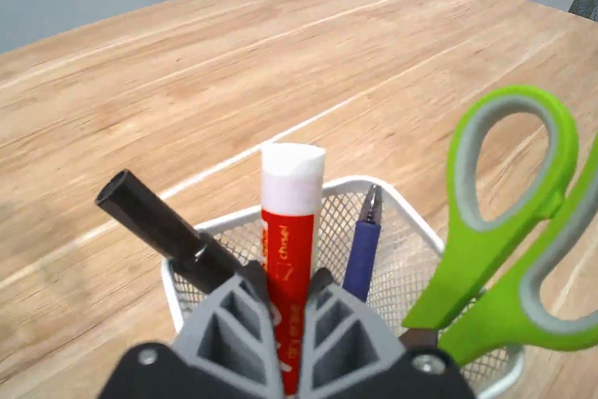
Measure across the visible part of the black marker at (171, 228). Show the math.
Actual span ≈ 1.4 cm
Edge pixels: (154, 249), (181, 217)
Span in the image = √((181 − 154)² + (249 − 217)²) = 42 px
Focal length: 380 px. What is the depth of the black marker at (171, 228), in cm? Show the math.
Depth = focal length × actual span ÷ span in the image = 380 × 1.4 ÷ 42 = 12.7 cm
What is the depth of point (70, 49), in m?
0.571
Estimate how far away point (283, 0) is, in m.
0.700
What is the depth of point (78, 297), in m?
0.245
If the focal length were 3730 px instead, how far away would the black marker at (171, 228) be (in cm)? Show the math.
Depth = focal length × actual span ÷ span in the image = 3730 × 1.4 ÷ 42 = 124.3 cm
